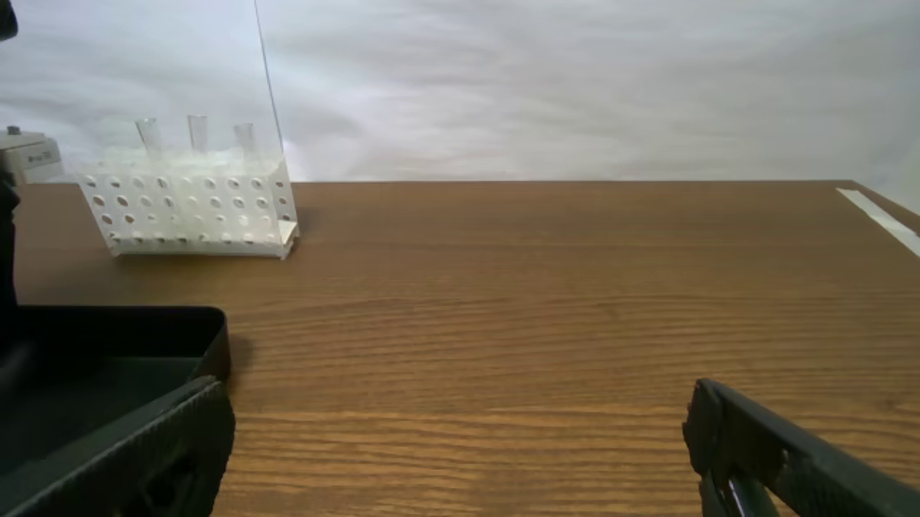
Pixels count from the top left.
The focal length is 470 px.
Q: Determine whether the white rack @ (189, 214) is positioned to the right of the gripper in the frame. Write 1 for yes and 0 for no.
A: 0
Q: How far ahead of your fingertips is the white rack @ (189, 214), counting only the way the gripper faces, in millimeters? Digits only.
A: 319
